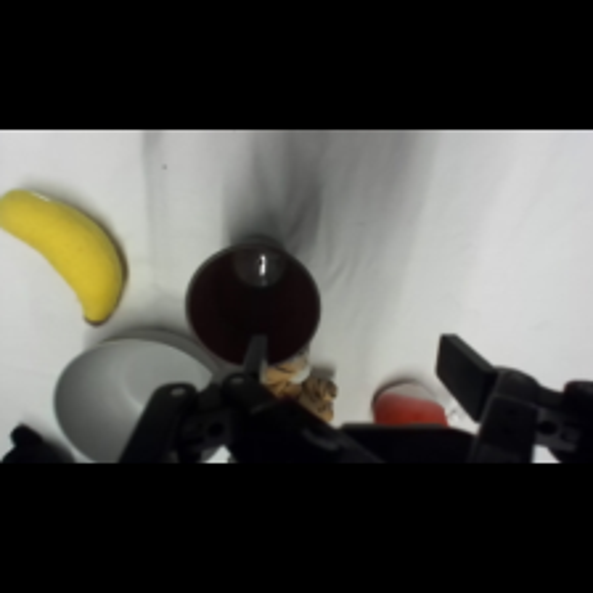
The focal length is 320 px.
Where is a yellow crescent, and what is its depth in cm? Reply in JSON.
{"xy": [78, 255], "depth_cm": 28.8}
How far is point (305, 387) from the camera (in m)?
0.360
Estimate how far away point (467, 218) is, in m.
0.337
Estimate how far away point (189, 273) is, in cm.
34.0
